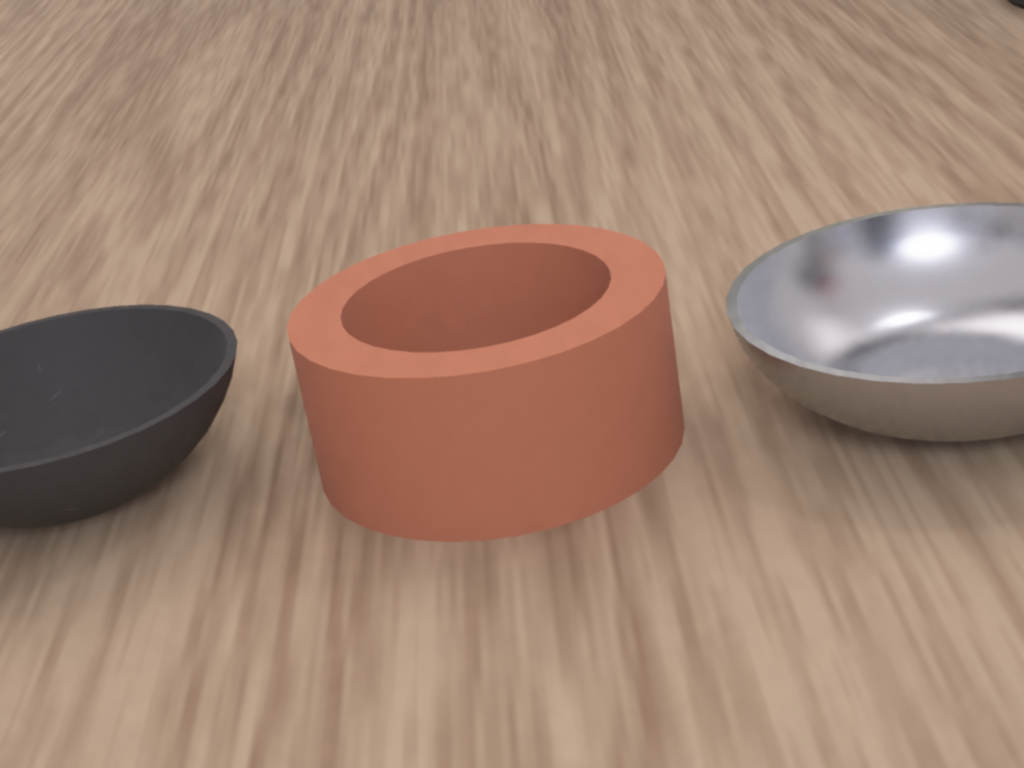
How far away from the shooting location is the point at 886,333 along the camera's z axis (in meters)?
0.498

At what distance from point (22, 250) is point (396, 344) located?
0.288m

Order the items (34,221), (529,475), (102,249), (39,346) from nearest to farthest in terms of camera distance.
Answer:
(529,475), (39,346), (102,249), (34,221)

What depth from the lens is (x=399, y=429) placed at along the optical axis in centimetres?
42.6

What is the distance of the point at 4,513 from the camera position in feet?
1.488

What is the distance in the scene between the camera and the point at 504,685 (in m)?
0.375

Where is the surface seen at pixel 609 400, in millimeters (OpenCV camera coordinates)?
(25, 4, 430)

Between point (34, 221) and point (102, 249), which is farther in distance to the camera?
point (34, 221)

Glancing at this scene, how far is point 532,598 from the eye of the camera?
15.99 inches

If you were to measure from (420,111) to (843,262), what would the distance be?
14.27 inches

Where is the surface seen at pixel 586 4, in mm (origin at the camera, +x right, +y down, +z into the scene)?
(44, -224, 981)

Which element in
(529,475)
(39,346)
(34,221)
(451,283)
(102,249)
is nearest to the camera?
(529,475)

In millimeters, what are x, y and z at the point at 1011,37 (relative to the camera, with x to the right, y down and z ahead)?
(235, -163, 782)

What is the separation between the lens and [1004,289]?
0.498 m

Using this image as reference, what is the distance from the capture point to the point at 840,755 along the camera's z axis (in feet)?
1.102

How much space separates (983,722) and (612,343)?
0.451 feet

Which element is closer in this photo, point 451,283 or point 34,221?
point 451,283

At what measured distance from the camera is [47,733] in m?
0.386

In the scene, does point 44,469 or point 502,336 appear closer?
point 44,469

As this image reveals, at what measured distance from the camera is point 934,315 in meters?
0.501

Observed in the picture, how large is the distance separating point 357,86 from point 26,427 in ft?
1.334

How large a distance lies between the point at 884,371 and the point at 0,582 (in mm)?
255

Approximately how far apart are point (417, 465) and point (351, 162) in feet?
1.177
